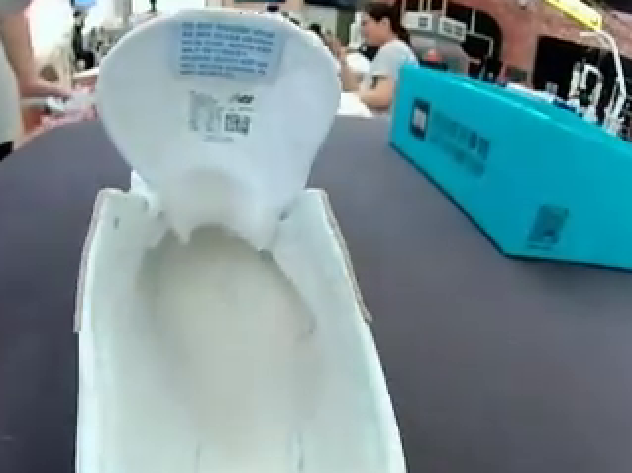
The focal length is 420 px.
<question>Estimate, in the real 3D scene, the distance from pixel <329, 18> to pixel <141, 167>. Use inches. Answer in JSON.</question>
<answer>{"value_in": 287.3}</answer>
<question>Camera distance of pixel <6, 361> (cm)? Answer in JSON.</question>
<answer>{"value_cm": 19.2}</answer>
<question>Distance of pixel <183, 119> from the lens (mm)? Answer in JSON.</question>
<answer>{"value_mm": 130}</answer>
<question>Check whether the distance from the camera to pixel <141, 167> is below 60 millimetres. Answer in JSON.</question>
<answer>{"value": false}</answer>
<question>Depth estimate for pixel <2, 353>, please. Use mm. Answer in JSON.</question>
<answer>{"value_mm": 197}</answer>
